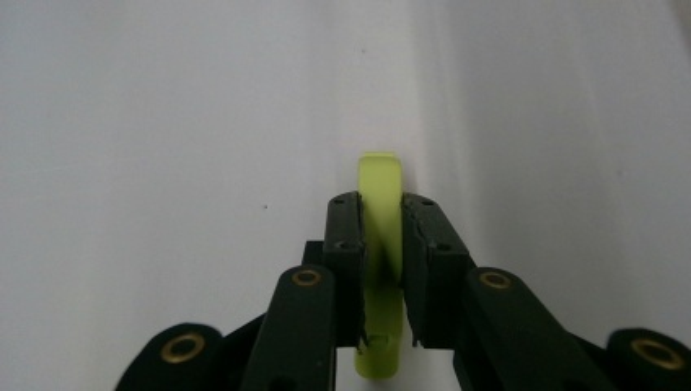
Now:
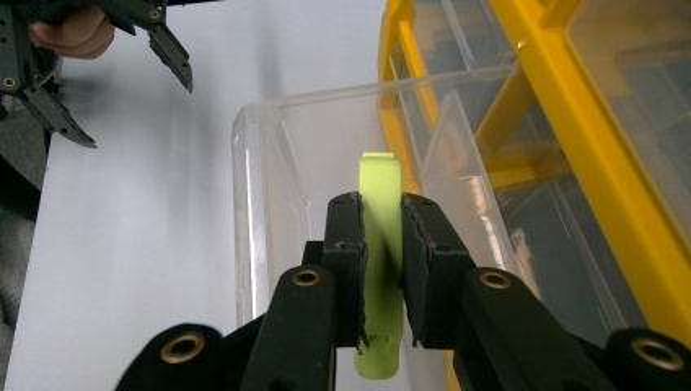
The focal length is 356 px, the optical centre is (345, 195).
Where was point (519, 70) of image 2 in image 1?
out of view
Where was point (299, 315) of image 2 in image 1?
on the gripper
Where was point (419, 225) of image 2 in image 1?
on the gripper
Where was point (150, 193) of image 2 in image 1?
out of view
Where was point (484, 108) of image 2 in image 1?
out of view
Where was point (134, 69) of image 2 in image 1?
out of view
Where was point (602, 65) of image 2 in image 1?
out of view
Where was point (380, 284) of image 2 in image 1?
moved
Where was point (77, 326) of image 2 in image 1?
[67, 101]
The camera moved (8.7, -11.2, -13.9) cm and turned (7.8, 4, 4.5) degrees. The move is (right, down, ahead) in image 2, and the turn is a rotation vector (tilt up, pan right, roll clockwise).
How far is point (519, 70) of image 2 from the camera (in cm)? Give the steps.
Match in image 1: out of view, so can't triangulate
Estimated depth ≈ 12.4 cm
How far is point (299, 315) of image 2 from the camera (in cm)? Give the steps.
Match in image 1: it moves with the camera, so can't triangulate
Estimated depth ≈ 6.0 cm
